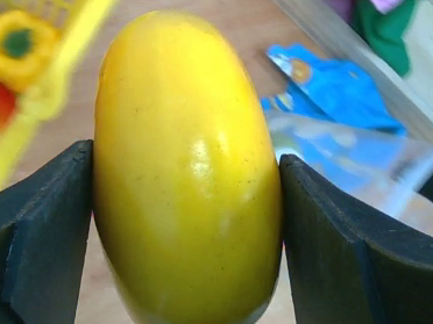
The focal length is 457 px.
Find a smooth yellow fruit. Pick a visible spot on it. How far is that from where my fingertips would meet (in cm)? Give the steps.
Where the fingertips would meet: pixel (187, 155), depth: about 14.9 cm
Smooth yellow fruit: pixel (185, 178), depth: about 11.2 cm
Ahead = object depth - fingertip depth = 11.2 - 14.9 = -3.7 cm
Right of the fingertips: about 0.0 cm
Down from the fingertips: about 0.1 cm
Distance = sqrt(ahead^2 + right^2 + down^2) = sqrt((-3.7)^2 + 0.0^2 + 0.1^2) = 3.7 cm
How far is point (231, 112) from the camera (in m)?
0.123
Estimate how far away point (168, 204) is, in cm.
11.2
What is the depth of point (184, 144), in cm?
11.5
